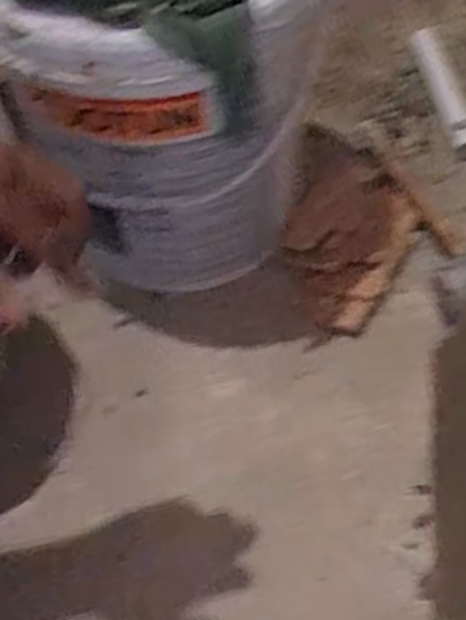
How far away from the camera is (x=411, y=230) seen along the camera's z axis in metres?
0.809

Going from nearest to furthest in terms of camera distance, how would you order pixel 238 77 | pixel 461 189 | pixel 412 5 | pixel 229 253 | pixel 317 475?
pixel 238 77 → pixel 317 475 → pixel 229 253 → pixel 461 189 → pixel 412 5

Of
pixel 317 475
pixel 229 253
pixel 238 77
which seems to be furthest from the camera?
pixel 229 253

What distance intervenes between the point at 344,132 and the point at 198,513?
486 mm

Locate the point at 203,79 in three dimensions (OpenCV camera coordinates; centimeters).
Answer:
(-2.3, -17.7, 56.4)

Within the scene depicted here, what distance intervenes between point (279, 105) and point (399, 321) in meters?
0.276

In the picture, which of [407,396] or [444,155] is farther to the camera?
[444,155]

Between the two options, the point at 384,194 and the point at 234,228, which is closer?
the point at 234,228

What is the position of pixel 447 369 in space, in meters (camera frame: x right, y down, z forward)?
(0.200, 0.055, 0.694)

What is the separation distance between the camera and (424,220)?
0.822 metres

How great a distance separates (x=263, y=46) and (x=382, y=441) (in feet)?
1.218

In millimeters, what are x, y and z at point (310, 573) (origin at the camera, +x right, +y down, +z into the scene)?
(67, 222, 648)

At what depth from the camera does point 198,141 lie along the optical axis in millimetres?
631

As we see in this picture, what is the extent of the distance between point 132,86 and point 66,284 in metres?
0.302

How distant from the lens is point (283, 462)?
70.5 cm

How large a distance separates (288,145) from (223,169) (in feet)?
0.204

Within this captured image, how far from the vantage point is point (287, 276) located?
809 mm

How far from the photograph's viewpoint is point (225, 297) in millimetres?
818

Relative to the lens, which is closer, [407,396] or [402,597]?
[402,597]

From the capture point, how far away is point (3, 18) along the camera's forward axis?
0.582 meters

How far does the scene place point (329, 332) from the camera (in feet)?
2.532

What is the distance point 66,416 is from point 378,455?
0.304 meters

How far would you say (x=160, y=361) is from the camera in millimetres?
772
